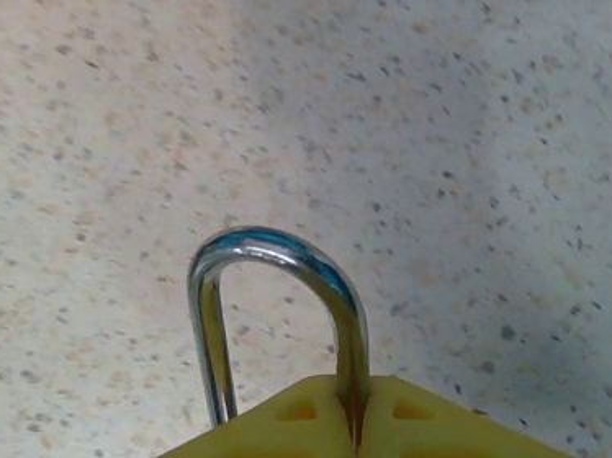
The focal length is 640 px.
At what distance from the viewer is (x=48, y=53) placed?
208 millimetres

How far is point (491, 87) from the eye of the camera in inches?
6.67

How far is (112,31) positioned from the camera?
202 millimetres

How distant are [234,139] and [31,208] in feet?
0.229

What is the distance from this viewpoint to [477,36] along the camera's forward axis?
0.171 m

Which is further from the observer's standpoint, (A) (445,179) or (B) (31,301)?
(B) (31,301)

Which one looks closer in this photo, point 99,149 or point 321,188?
point 321,188

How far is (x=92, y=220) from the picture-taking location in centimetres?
19.9

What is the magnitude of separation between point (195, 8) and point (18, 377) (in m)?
0.124

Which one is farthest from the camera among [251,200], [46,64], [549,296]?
[46,64]

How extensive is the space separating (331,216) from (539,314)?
0.200 feet

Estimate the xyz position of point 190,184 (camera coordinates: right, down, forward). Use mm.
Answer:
(-34, -14, 192)

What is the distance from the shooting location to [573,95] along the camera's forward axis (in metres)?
0.163

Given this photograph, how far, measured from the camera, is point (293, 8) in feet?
0.611

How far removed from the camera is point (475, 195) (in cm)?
16.9

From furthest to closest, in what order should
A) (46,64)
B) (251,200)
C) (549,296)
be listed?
(46,64) → (251,200) → (549,296)

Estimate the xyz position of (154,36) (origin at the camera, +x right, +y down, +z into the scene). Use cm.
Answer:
(-4.7, -6.0, 19.8)

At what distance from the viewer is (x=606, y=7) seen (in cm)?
16.2

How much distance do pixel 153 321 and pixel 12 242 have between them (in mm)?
54

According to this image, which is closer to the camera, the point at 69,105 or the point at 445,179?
the point at 445,179

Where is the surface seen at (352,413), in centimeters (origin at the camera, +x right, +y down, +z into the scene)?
(0.6, 2.3, 8.2)

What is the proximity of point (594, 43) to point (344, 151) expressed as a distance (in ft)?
0.242

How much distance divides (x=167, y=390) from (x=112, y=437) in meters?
0.022
